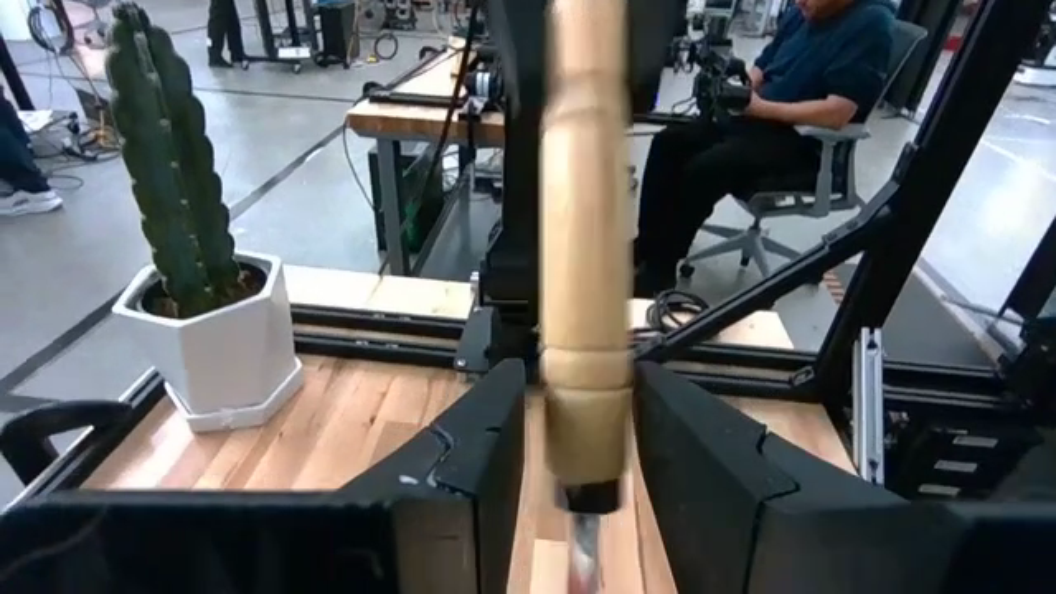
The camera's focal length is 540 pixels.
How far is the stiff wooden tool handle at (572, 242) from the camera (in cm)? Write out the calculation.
Real size ≈ 1.6 cm
Opposite edges: (542, 243), (627, 242)
Apparent size = √((627 − 542)² + (243 − 242)²) = 85 px
Distance from the camera = focal length × real size / apparent size = 540 × 1.6 / 85 = 10.2 cm
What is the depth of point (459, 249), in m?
2.25
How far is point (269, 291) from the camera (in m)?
0.50
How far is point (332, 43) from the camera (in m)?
4.92
